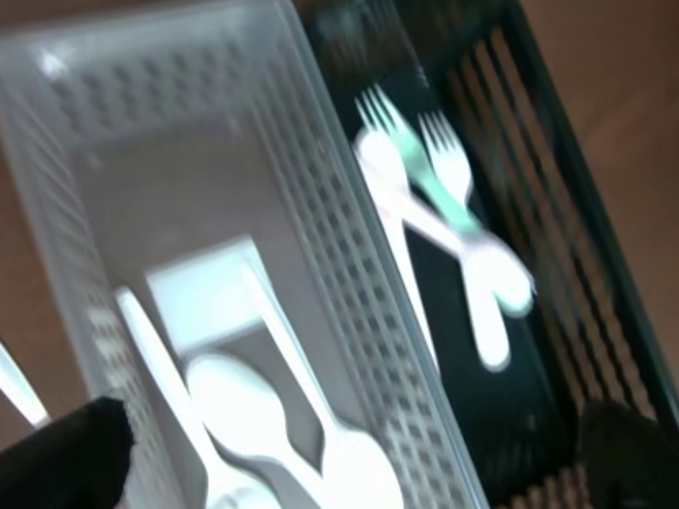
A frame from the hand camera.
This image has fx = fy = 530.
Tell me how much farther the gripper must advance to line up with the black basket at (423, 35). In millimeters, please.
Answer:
271 millimetres
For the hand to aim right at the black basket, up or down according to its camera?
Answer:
up
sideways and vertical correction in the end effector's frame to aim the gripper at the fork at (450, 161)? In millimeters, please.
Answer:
63 millimetres to the right, 31 millimetres down
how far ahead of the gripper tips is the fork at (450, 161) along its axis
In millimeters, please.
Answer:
249 millimetres
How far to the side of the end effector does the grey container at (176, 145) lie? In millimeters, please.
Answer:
97 millimetres to the left
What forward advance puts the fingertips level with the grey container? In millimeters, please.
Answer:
220 millimetres
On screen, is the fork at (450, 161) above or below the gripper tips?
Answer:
above
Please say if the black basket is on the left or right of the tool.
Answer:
right
